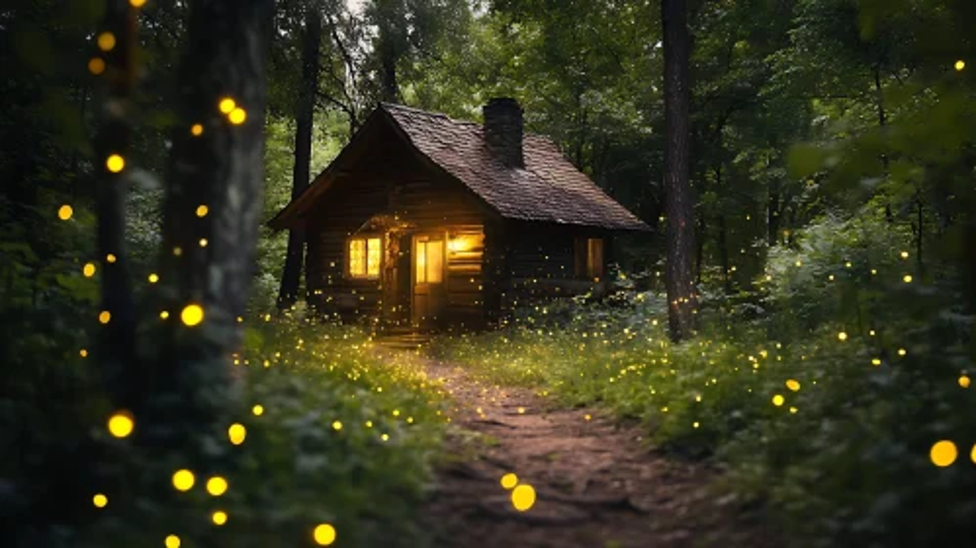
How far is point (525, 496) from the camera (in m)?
5.14
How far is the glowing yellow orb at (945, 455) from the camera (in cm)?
385.0
